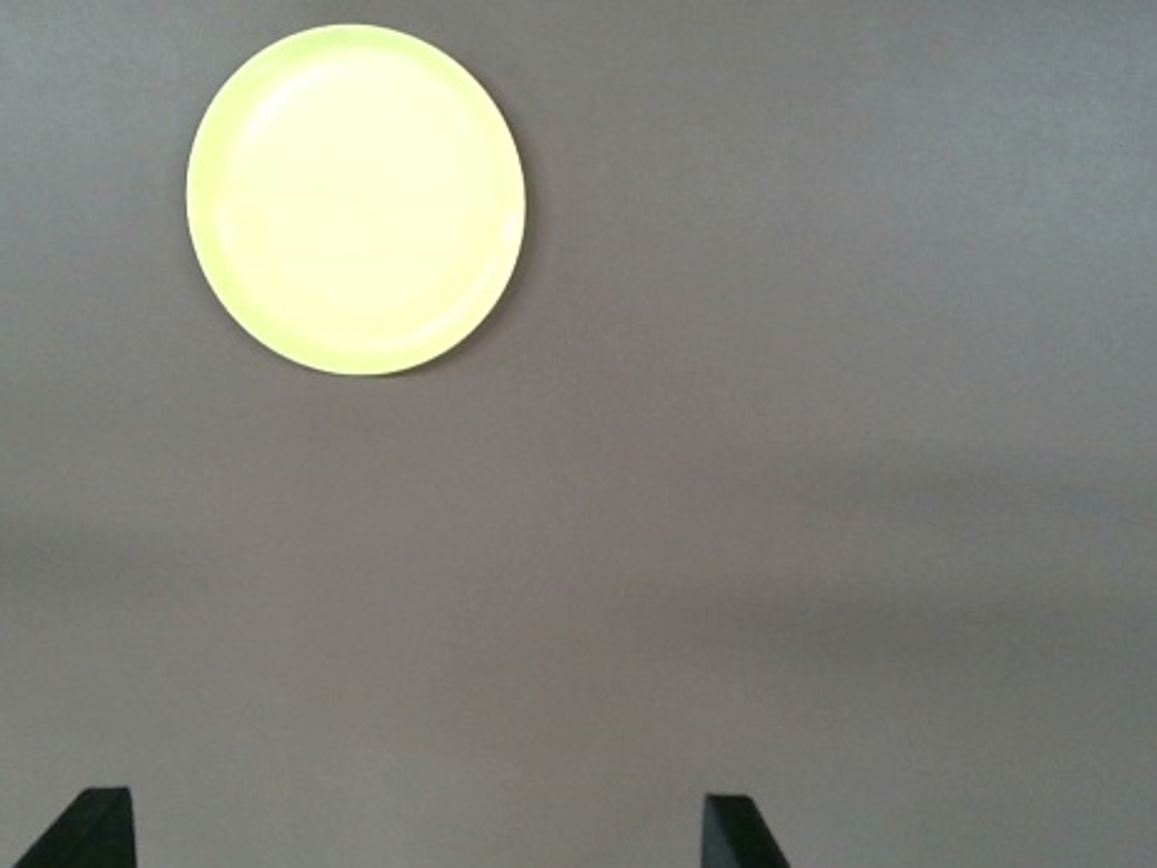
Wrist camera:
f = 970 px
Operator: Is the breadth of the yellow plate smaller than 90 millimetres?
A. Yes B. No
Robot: B.
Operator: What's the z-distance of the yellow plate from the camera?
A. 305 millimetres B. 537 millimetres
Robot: B.
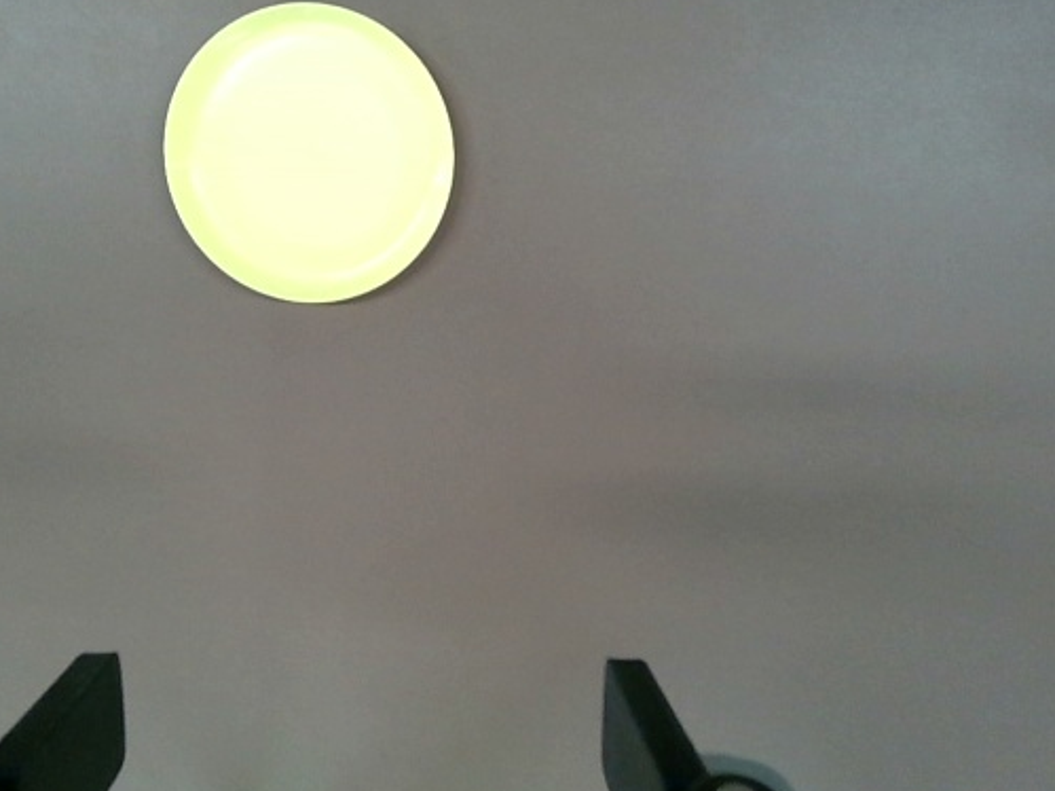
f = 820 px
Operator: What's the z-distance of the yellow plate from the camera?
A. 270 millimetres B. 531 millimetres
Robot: B.
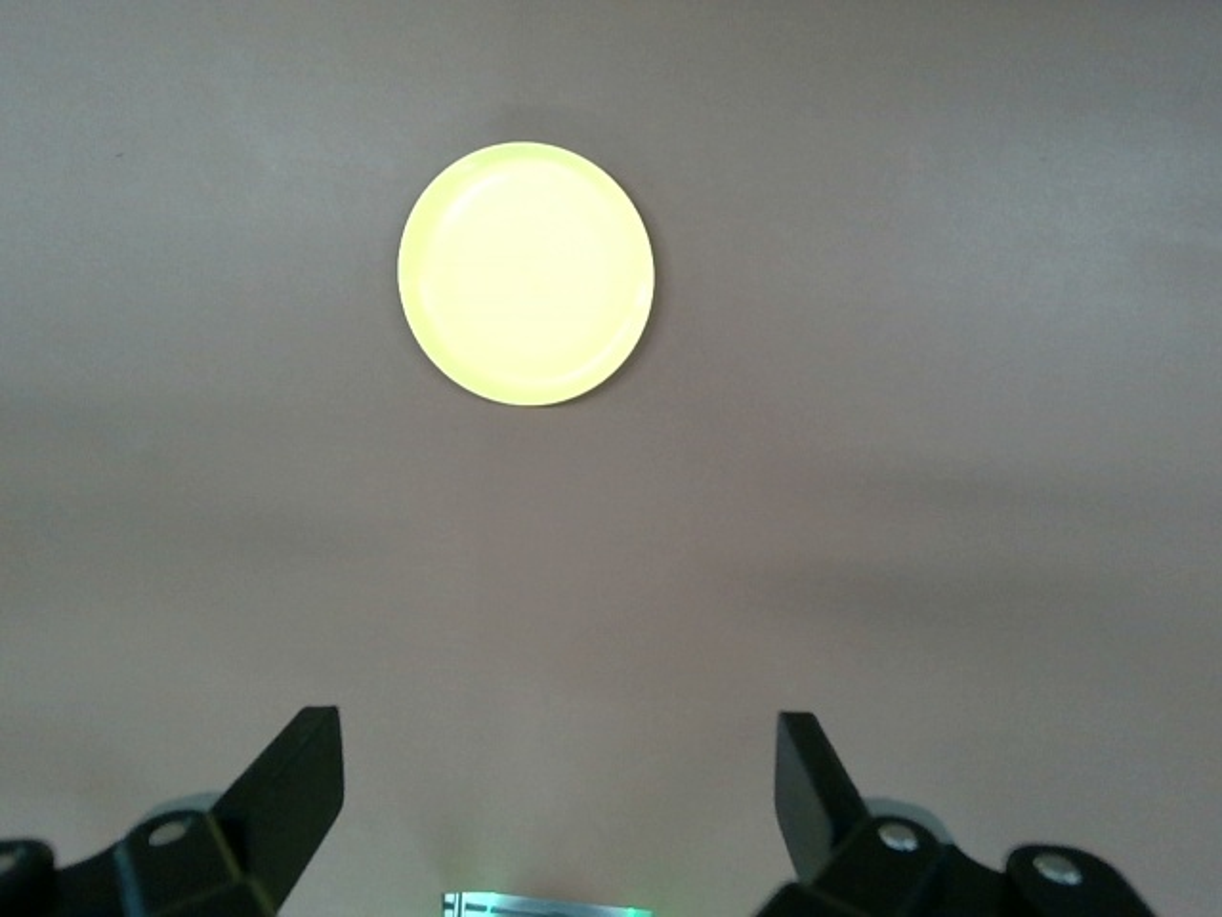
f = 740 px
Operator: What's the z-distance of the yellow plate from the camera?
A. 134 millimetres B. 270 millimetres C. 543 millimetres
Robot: C.
